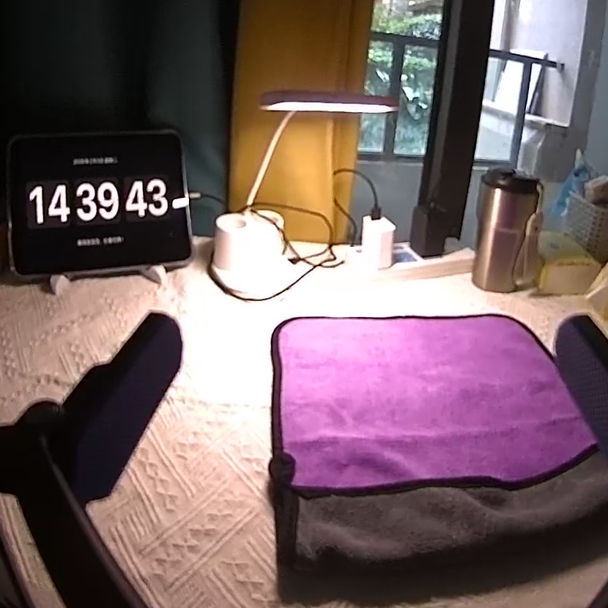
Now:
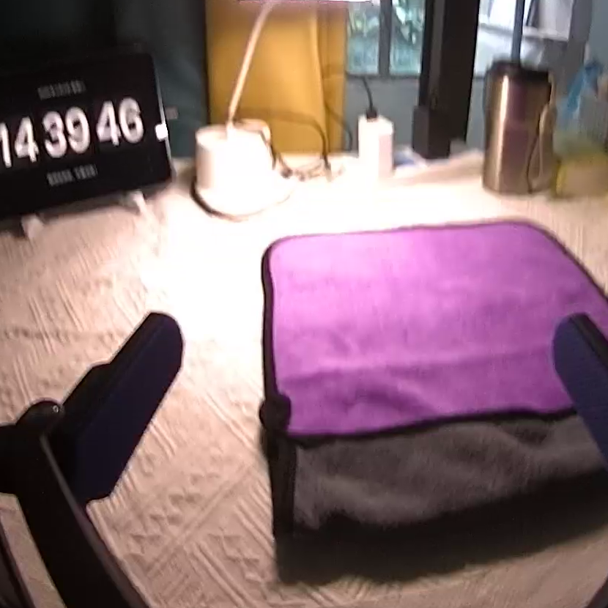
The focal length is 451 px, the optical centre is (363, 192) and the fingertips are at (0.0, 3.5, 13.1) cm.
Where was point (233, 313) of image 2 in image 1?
[246, 382]
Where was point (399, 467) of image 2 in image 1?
[382, 518]
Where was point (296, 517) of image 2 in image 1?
[297, 550]
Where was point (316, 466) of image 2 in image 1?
[314, 513]
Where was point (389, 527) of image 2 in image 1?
[372, 562]
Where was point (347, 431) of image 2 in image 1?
[341, 487]
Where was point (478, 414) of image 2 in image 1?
[450, 480]
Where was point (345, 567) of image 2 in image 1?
[335, 593]
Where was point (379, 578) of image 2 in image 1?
[361, 603]
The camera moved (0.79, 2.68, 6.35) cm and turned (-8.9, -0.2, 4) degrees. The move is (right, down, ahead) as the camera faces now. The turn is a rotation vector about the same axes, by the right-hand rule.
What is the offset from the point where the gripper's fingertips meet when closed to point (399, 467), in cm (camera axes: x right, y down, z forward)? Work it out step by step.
In image 1: (382, 518)
Lens distortion: too large to triangulate
Estimated depth ≈ 21.3 cm
Right of the camera ≈ 2.0 cm
Down from the camera ≈ 15.1 cm
Offset = (right, down, depth) − fingertips = (2.0, 15.1, 21.3) − (0.0, 3.5, 13.1) = (2.0, 11.6, 8.2) cm
Between the fingers? no
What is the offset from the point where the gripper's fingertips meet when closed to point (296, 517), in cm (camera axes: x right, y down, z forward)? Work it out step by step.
In image 1: (297, 550)
Lens distortion: too large to triangulate
Estimated depth ≈ 17.7 cm
Right of the camera ≈ -3.3 cm
Down from the camera ≈ 15.9 cm
Offset = (right, down, depth) − fingertips = (-3.3, 15.9, 17.7) − (0.0, 3.5, 13.1) = (-3.3, 12.4, 4.6) cm
Between the fingers? no
